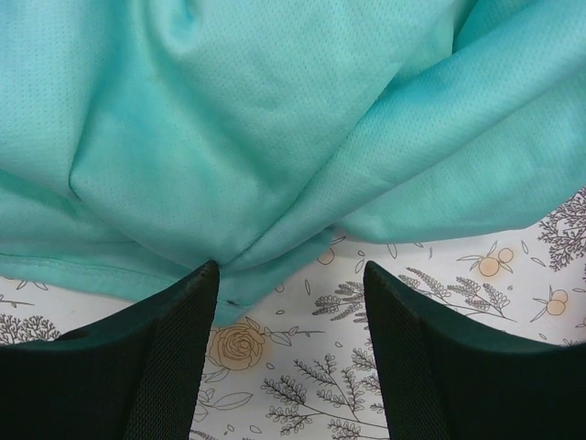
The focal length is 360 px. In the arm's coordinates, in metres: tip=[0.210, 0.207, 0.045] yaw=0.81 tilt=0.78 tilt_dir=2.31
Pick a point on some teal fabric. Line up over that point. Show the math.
Teal fabric: at (179, 133)
Going straight down, the gripper lands at: (287, 257)
Gap right in the image ≈ -0.040 m
Gap up in the image ≈ 0.054 m
Image right, in the arm's axes = (cos(yaw), sin(yaw)) = (cos(0.81), sin(0.81)) = (0.689, 0.724)
Image up, in the arm's axes = (-sin(yaw), cos(yaw)) = (-0.724, 0.689)
Move = gap right × image right + gap up × image up = -0.040 × (0.689, 0.724) + 0.054 × (-0.724, 0.689) = (-0.067, 0.008) m
Goal = tip + move = (0.210, 0.207) + (-0.067, 0.008) = (0.143, 0.215) m
Length of the move = √((-0.067)² + 0.008²) = 0.067 m
Already lined up (within 0.02 m)? 0.067 ≥ 0.02, so no
